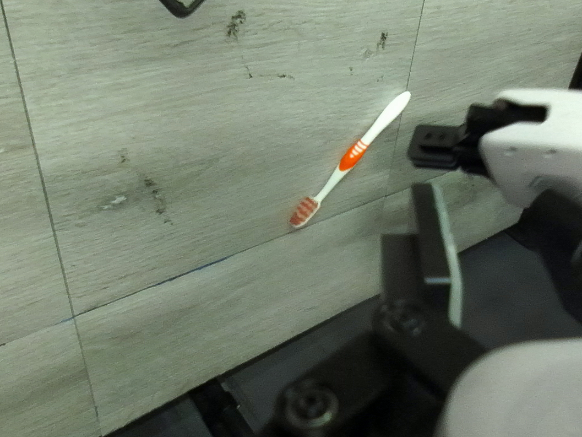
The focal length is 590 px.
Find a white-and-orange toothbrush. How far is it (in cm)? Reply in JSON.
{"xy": [306, 208], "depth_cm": 53.1}
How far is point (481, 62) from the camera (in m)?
0.593
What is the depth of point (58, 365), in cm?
45.5
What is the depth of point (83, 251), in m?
0.412
